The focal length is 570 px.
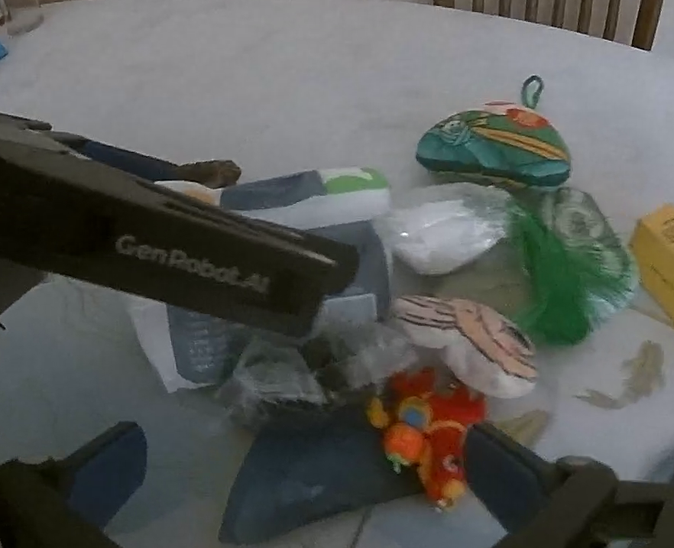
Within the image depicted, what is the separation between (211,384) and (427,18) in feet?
1.314

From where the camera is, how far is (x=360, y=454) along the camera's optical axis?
204 mm

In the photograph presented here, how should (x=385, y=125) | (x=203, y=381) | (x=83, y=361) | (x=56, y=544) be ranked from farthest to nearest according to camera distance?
(x=385, y=125), (x=83, y=361), (x=203, y=381), (x=56, y=544)

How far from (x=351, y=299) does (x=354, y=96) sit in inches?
8.02

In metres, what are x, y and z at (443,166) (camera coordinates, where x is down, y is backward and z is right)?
(-0.057, -0.294, 0.056)

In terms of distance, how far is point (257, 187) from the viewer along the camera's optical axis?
22.0cm

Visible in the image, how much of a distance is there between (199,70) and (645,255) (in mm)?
351

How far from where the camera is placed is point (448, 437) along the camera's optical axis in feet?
0.630

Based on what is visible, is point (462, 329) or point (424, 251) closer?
point (462, 329)

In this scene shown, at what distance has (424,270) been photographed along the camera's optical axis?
24.1 cm

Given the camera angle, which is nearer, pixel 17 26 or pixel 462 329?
pixel 462 329

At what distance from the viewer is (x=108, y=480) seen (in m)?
0.103

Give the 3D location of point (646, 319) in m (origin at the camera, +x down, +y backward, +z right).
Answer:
(0.020, -0.241, 0.147)

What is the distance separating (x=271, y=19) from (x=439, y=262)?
358mm

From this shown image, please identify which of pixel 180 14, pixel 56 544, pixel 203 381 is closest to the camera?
pixel 56 544

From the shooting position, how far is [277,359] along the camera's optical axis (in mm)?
186

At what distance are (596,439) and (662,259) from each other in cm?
9.3

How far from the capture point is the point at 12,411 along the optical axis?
222 millimetres

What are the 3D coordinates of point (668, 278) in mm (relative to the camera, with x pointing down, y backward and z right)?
(1, -235, 155)

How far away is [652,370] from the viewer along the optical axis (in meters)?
0.223

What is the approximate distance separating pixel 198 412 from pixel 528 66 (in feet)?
1.172

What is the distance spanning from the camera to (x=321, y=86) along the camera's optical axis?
39.5 centimetres

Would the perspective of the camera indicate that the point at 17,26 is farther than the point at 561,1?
No
